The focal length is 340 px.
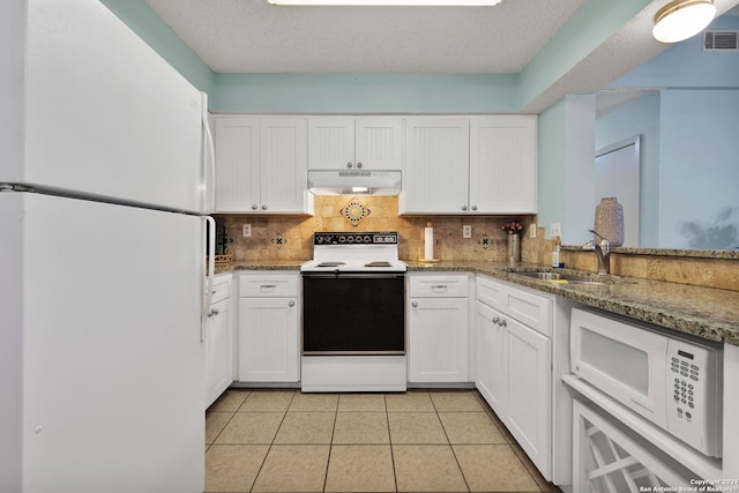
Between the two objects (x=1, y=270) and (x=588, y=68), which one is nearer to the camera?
(x=1, y=270)

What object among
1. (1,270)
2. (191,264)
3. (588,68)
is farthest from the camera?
(588,68)

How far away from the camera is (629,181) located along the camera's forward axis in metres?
3.29

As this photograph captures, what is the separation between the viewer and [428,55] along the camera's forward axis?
247 centimetres

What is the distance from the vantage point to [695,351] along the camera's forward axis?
0.81 meters

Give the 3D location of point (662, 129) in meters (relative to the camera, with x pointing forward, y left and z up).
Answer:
(2.98, -2.58, 1.03)

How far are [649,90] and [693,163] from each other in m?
0.75

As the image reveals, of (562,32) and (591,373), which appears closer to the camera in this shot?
(591,373)

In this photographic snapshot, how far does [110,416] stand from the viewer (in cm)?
82

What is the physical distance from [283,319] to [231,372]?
1.69ft

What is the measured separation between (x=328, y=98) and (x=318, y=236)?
3.70 feet

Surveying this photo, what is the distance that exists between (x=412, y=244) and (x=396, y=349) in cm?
103

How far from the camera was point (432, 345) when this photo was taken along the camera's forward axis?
2480mm

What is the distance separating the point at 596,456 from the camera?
1.25 meters

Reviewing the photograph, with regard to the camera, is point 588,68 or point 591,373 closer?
point 591,373

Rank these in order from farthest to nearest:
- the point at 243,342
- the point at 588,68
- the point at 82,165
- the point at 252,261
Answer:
the point at 252,261 → the point at 243,342 → the point at 588,68 → the point at 82,165

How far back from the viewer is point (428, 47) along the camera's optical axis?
7.75 ft

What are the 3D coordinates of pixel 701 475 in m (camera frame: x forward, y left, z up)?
(0.79, -0.77, -0.53)

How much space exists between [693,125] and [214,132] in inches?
161

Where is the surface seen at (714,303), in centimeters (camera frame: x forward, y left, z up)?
(106, -108, -18)

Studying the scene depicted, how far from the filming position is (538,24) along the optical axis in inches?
82.7

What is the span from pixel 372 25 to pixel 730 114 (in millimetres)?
3196

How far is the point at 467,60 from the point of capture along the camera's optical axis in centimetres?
254
